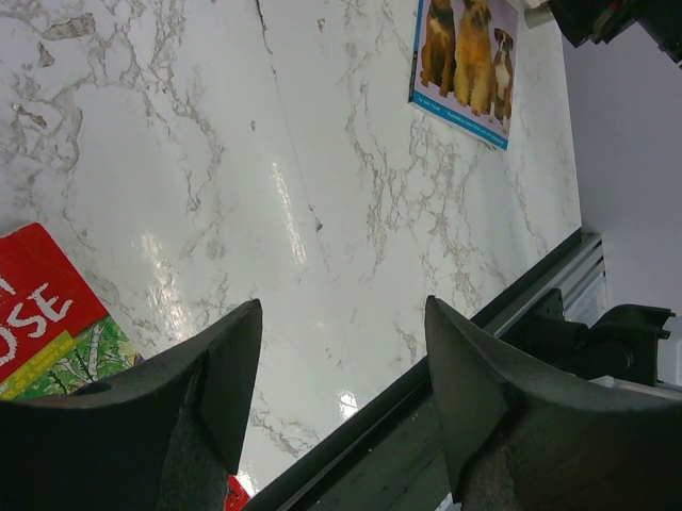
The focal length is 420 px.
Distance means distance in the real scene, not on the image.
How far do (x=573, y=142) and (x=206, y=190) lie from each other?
2.143ft

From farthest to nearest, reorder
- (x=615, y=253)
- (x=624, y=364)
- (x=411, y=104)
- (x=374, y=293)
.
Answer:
(x=615, y=253) > (x=624, y=364) > (x=411, y=104) > (x=374, y=293)

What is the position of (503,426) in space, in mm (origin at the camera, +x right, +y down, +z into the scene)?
(28, 31, 75)

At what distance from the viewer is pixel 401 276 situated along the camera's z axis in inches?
14.89

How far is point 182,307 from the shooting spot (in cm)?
24.8

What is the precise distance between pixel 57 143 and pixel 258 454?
0.224 meters

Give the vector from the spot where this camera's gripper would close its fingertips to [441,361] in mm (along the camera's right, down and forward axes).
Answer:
(29, 12, -27)

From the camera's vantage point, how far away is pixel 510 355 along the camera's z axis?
93 millimetres

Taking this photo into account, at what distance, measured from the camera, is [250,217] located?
0.277 metres

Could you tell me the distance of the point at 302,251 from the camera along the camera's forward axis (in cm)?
30.5

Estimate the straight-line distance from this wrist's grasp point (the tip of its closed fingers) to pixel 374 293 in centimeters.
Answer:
20.8

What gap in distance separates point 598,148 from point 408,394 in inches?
21.20

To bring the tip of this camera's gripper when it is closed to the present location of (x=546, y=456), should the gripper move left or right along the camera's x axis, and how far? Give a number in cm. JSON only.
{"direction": "right", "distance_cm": 3.0}

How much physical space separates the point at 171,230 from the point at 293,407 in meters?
0.153

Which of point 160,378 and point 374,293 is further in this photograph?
point 374,293

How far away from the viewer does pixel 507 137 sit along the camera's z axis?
0.462 m

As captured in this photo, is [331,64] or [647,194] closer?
[331,64]

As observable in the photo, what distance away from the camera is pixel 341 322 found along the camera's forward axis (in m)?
0.332

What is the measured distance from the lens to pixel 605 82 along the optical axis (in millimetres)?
628

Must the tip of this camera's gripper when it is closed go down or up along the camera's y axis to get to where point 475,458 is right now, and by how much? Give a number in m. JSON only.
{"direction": "down", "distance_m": 0.026}

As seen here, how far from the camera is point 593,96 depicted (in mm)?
646

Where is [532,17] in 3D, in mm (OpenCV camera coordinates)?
(234, -302, 521)

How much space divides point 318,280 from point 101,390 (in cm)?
24.4

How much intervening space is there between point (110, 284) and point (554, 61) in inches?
24.67

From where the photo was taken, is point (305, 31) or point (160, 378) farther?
point (305, 31)

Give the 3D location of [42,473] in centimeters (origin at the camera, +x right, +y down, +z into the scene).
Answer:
(-3.4, 2.4, 4.7)

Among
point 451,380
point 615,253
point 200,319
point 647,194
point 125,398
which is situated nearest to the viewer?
point 125,398
